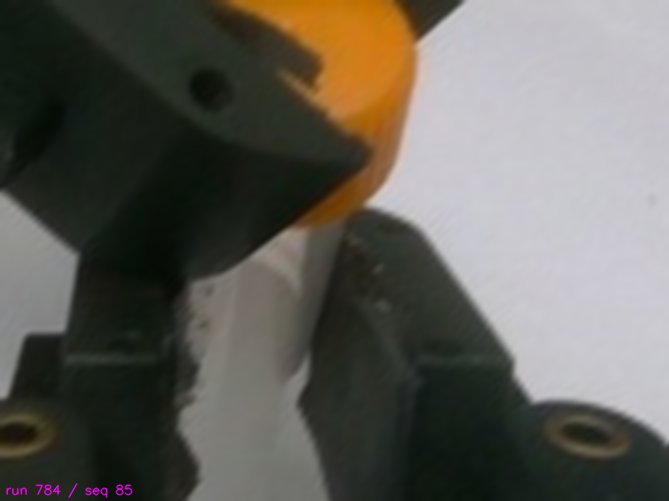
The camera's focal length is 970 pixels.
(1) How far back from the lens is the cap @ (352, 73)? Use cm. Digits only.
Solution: 7.6
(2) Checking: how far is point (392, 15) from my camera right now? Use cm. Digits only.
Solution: 8.1
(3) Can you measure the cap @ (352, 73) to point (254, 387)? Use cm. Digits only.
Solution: 3.4
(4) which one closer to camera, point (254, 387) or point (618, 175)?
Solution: point (254, 387)
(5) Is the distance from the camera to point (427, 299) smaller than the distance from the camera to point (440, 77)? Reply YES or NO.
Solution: YES
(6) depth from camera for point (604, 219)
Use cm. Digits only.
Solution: 29.3
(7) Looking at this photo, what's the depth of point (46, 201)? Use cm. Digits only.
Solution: 7.4
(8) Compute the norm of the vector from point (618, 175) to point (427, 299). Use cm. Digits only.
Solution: 23.2
